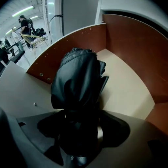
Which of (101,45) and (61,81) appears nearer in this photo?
(61,81)

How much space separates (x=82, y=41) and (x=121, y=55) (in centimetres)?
12.7

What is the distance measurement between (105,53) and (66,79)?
0.563 ft

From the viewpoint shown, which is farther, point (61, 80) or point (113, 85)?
point (113, 85)

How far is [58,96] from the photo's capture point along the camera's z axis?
0.070 metres

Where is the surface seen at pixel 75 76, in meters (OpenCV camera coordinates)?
(-0.011, -0.011, 0.069)

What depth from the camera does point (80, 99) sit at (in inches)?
2.79

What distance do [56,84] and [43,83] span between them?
0.109 m

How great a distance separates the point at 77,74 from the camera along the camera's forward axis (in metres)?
0.070

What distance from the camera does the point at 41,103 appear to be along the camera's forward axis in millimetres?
93

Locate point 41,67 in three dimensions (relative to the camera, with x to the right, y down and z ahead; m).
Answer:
(-0.114, -0.047, 0.105)

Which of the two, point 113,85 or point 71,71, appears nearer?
point 71,71

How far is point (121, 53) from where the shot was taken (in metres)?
0.119

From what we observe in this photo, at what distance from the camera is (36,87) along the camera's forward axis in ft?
0.339

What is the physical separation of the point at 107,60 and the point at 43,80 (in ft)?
0.728

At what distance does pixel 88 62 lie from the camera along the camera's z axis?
89mm

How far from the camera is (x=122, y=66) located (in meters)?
0.127

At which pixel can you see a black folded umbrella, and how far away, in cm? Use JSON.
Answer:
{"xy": [75, 82], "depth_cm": 6.9}
